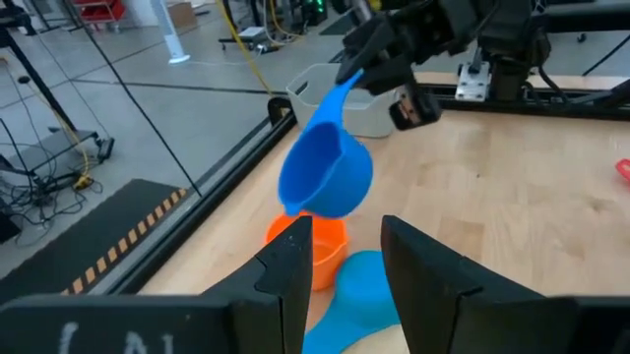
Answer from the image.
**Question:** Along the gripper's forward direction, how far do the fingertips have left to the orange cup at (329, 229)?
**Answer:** ~206 mm

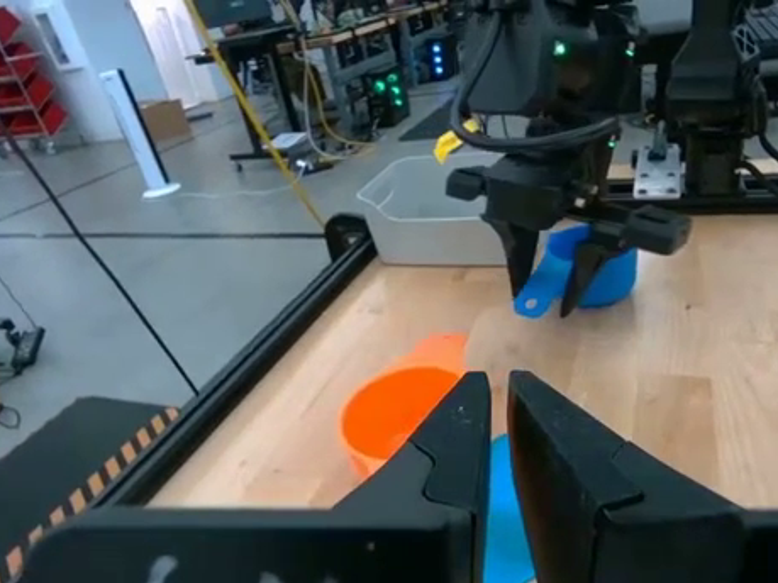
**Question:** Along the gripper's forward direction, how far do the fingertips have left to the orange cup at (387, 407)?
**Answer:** ~206 mm

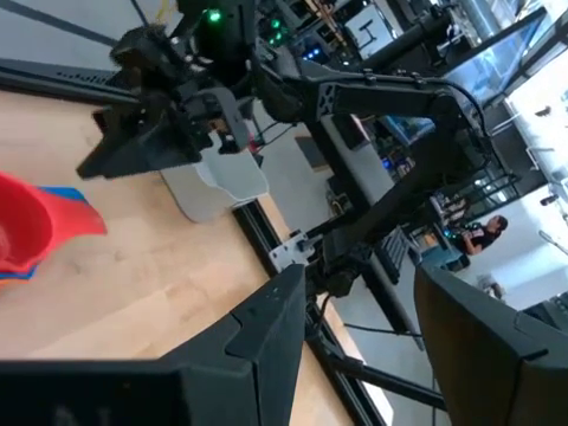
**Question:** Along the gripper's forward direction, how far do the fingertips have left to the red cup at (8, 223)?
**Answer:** ~165 mm

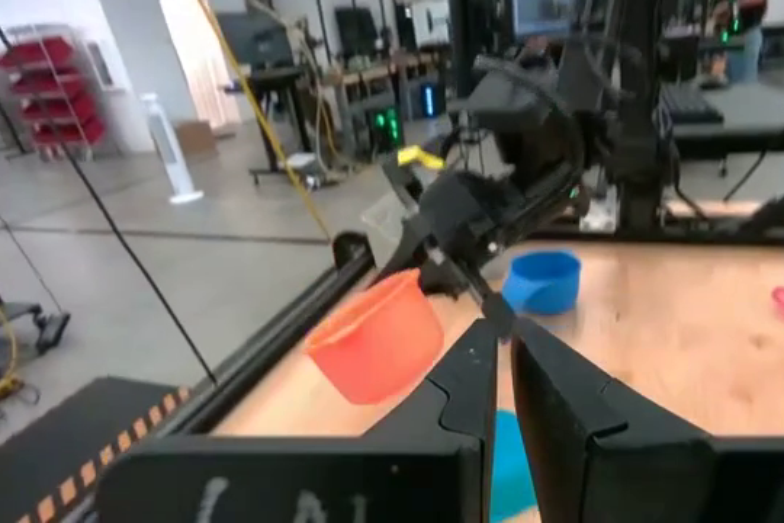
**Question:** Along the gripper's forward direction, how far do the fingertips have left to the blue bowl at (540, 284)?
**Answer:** ~358 mm

